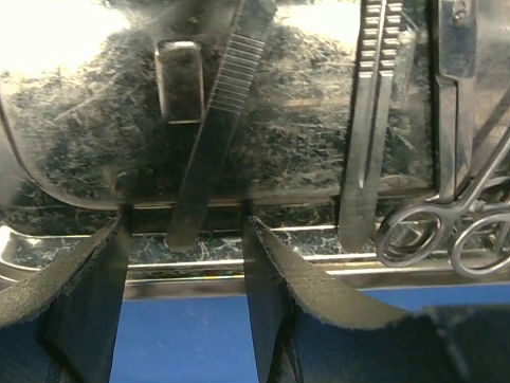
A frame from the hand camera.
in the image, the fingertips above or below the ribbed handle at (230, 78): below
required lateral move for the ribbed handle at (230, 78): right
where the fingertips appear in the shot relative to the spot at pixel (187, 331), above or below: above
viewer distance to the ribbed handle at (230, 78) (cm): 11.7
